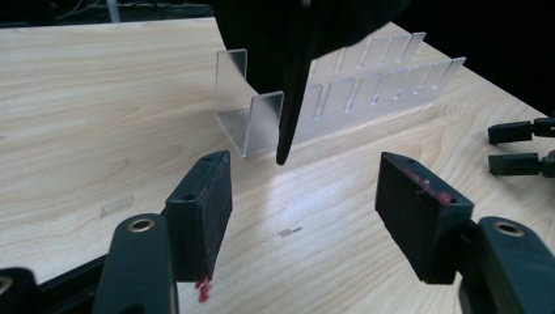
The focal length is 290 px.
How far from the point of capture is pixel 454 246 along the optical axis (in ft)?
0.251

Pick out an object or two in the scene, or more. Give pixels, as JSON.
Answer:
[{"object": "clear rack", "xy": [339, 98]}]

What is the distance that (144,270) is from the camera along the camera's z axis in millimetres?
56

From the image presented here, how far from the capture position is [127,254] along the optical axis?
60 mm

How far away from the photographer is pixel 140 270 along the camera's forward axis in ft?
0.184
